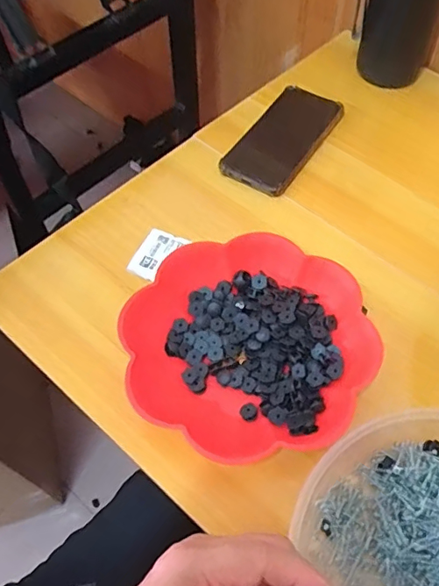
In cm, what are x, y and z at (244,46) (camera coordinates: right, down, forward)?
(4.6, -43.0, 94.0)

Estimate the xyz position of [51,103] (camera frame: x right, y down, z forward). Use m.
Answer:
(-0.428, -0.476, 1.377)

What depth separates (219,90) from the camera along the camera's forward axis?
1051 millimetres

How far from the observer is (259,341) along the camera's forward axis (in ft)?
1.390

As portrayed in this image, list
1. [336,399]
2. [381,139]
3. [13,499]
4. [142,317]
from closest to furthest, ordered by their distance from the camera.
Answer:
[336,399] < [142,317] < [381,139] < [13,499]

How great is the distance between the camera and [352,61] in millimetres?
688

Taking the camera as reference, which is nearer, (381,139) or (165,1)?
(381,139)

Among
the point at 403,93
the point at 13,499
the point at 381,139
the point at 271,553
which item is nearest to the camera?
the point at 271,553

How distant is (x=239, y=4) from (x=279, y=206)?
522 mm

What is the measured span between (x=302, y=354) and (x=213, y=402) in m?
0.084

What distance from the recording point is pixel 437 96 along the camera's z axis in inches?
25.63

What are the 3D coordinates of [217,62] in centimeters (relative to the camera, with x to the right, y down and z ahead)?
(-0.1, -43.3, 101.5)

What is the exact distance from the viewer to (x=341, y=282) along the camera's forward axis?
1.423ft

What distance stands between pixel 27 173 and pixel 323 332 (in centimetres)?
58.8

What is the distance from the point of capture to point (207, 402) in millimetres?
413

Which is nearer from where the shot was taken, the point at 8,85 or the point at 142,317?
the point at 142,317

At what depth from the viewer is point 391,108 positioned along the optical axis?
0.636 meters

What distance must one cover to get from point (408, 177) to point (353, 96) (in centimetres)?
15.4

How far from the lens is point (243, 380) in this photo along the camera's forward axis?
1.356ft

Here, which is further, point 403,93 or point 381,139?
point 403,93

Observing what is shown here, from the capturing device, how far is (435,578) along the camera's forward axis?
1.031 ft

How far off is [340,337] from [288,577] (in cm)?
23.2

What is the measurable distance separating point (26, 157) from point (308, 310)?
0.554 m
